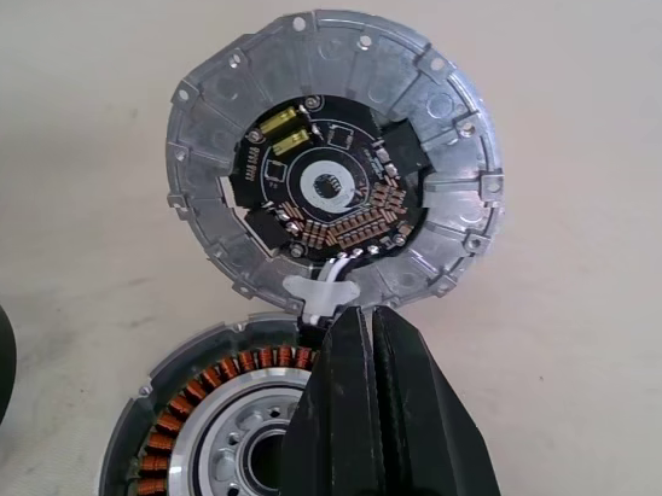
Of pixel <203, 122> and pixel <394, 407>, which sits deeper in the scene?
pixel <203, 122>

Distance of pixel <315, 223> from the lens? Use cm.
14.1 centimeters

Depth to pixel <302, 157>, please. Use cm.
13.2 centimeters

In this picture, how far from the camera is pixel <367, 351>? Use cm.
7.8 centimeters

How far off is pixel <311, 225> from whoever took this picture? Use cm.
14.2 centimeters

